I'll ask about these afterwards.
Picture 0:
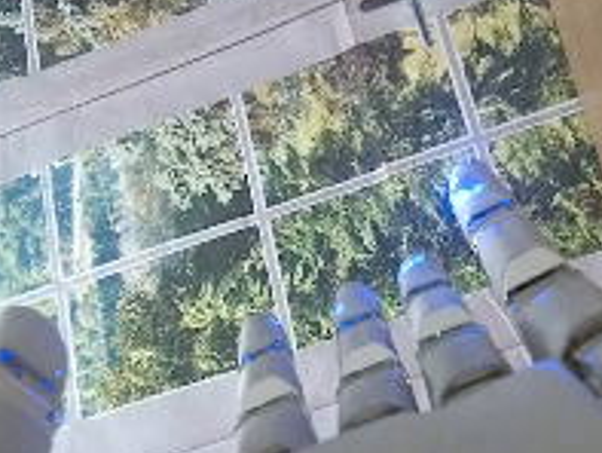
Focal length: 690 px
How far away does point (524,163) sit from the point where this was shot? About 57.2 cm.
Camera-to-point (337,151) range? About 61.6 cm.
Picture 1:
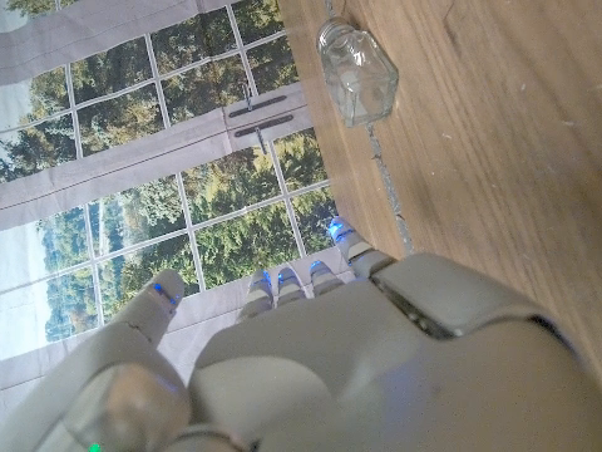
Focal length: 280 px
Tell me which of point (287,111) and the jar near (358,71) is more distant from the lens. Point (287,111).
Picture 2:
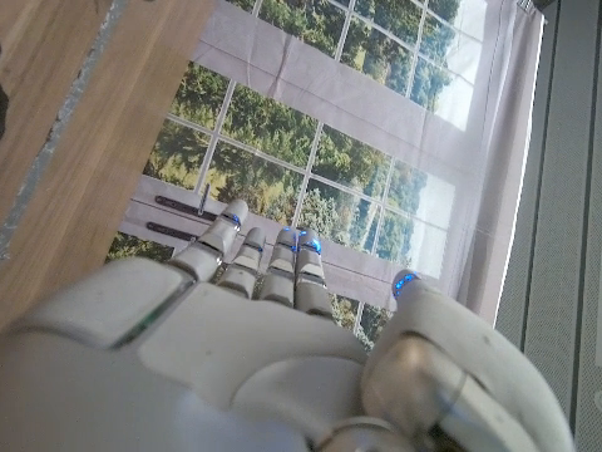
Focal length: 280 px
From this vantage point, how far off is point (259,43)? About 62.2 cm.
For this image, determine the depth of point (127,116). About 38.2 cm.
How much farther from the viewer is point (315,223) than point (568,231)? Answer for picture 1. About 43.1 cm.
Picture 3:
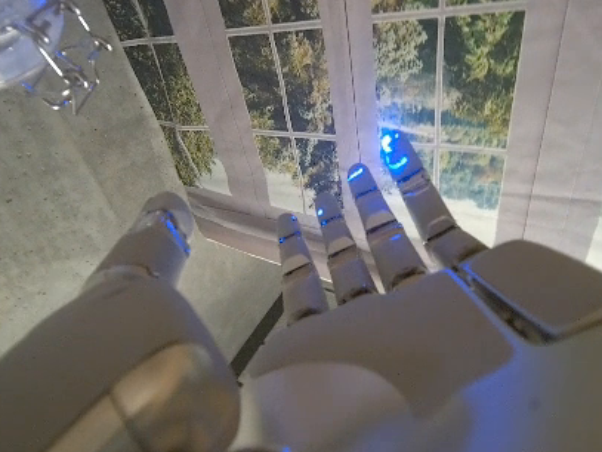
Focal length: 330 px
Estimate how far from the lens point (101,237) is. About 102.8 cm.
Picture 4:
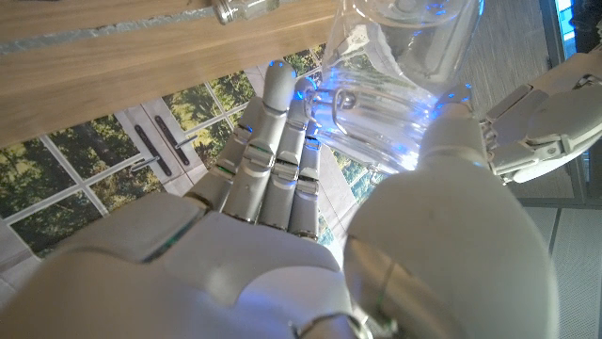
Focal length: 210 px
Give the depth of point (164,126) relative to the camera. About 51.8 cm.
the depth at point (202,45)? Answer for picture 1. About 63.4 cm.
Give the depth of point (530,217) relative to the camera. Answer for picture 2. About 130.1 cm.
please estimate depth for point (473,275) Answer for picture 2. About 72.7 cm.
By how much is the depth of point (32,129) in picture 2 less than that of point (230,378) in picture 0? 35.2 cm.
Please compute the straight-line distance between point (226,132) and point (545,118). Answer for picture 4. About 59.9 cm.
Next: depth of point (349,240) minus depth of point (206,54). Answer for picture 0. About -8.9 cm.
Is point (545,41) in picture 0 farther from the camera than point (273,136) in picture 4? Yes.
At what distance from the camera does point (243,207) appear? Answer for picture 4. About 8.8 cm.
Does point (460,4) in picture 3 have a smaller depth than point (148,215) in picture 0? Yes.
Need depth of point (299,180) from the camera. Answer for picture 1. About 57.2 cm.
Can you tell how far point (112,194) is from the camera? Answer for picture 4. About 46.4 cm.
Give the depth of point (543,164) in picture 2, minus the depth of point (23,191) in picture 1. 78.6 cm.
